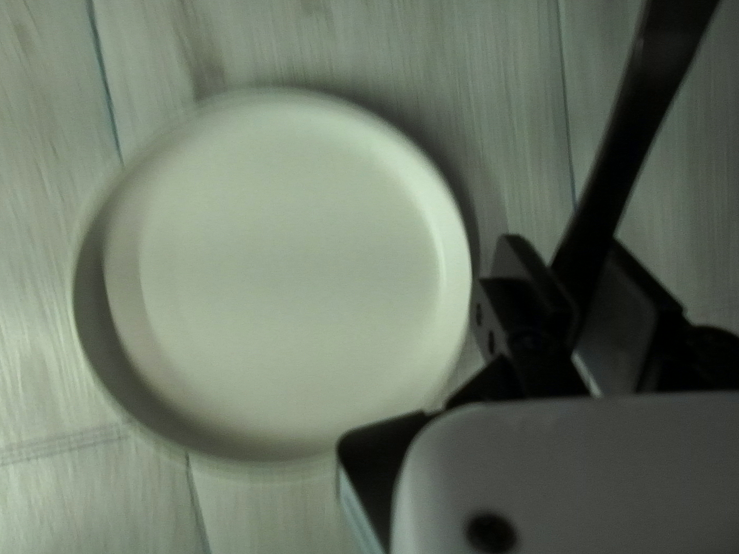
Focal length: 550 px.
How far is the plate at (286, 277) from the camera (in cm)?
35.0
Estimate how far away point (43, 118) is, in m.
0.325
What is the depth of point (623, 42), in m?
0.396
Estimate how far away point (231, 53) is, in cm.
34.1
